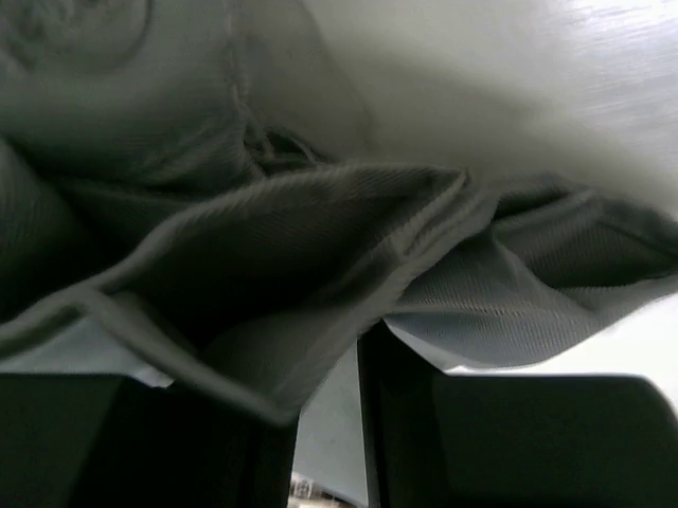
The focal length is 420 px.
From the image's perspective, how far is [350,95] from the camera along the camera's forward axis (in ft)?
0.276

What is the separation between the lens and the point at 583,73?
74mm

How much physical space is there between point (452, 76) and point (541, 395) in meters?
0.063

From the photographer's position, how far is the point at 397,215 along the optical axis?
96 mm

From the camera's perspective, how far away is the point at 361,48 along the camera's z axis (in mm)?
75

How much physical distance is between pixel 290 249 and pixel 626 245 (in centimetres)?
8.4

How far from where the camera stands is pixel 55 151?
0.301 ft

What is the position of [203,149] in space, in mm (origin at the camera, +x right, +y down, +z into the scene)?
(-32, -23, 92)

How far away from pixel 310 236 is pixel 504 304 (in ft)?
0.156

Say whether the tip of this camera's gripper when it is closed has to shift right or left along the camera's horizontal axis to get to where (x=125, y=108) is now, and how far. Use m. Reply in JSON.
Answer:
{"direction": "left", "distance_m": 0.041}

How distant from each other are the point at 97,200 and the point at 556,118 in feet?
0.336

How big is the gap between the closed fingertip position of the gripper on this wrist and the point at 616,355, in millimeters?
115

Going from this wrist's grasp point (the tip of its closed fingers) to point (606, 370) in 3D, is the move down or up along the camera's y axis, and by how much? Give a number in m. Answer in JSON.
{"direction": "down", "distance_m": 0.032}

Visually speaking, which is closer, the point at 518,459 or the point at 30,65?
the point at 518,459

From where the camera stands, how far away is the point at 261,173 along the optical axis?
97mm

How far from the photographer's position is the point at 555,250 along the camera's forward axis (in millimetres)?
102

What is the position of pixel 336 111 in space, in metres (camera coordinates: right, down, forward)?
(-0.003, -0.029, 0.088)

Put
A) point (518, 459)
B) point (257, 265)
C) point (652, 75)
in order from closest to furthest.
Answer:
1. point (518, 459)
2. point (652, 75)
3. point (257, 265)

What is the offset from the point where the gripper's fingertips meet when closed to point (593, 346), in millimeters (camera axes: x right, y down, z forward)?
(101, 18, 10)

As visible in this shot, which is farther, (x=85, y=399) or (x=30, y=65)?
(x=30, y=65)

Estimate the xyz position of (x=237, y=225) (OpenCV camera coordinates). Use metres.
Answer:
(-0.023, -0.005, 0.088)

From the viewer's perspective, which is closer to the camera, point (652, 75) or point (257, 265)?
point (652, 75)

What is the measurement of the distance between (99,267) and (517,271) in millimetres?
106

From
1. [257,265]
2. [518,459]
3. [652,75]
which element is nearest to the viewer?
[518,459]

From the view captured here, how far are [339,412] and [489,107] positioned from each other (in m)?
0.132

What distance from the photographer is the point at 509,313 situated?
96 mm

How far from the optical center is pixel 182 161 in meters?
0.094
